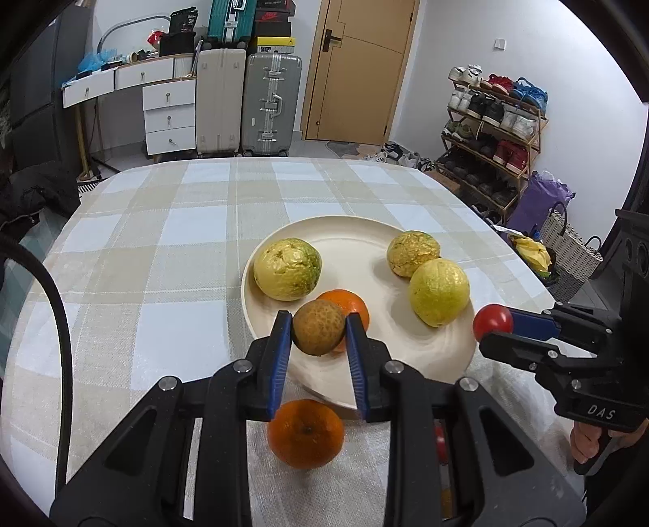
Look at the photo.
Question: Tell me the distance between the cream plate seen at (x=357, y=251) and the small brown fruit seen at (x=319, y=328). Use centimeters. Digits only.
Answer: 15.3

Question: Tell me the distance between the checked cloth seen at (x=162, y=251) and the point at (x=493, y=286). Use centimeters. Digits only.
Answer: 38.2

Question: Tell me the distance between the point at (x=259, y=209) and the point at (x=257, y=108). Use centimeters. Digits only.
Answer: 135.2

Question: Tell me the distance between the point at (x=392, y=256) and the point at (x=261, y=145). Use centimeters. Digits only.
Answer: 150.4

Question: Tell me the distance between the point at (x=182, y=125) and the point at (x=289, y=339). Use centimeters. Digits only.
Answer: 161.4

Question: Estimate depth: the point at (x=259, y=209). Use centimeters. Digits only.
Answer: 29.4

